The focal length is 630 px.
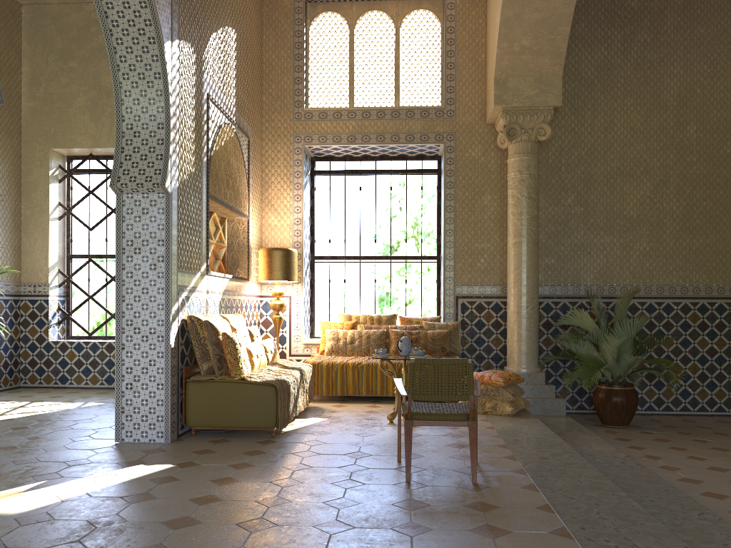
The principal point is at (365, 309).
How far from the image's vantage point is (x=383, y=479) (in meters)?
6.25

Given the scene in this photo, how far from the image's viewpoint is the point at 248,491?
5.82 metres

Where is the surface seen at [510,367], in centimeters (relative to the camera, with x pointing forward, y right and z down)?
(1170, 269, 107)

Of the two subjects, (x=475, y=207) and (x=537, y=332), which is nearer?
(x=537, y=332)

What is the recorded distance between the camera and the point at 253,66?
12.1 meters

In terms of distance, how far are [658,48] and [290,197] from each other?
7.76 metres

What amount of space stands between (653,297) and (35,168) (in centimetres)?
1278

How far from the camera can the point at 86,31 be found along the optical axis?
13050 mm

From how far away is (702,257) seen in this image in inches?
482

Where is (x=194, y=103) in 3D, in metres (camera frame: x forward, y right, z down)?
(8.75, -2.37, -2.86)

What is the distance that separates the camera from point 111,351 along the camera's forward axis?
1303cm

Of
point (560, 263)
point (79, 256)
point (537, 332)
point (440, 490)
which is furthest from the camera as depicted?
point (79, 256)

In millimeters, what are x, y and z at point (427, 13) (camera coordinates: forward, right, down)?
(12851, 1255, -6008)

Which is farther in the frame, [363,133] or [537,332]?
[363,133]

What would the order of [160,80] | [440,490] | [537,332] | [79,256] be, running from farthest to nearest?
[79,256]
[537,332]
[160,80]
[440,490]

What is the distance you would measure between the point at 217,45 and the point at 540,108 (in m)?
5.72

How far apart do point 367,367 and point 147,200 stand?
5047 millimetres

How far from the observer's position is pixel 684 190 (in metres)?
12.3

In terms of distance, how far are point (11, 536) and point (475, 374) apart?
7.27 meters

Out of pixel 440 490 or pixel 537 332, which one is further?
pixel 537 332

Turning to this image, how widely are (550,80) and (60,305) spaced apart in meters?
10.9

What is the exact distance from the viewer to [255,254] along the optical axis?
12253mm

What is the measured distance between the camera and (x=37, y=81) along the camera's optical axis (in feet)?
43.1
